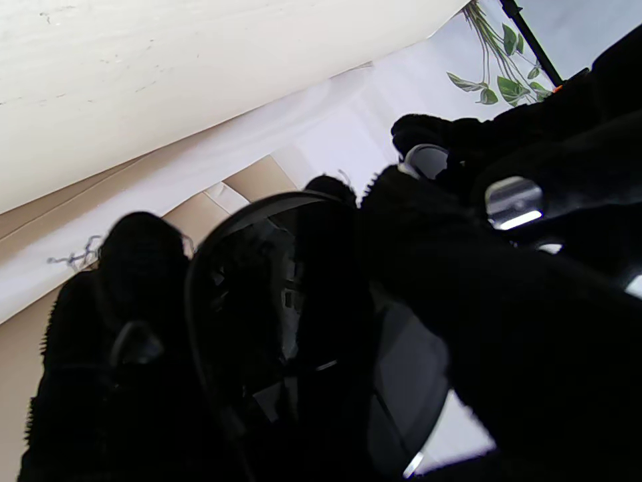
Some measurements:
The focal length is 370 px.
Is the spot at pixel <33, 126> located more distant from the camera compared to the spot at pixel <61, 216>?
no
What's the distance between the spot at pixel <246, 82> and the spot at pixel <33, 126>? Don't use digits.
twenty-five centimetres
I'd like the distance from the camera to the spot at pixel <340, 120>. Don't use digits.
sixty-three centimetres
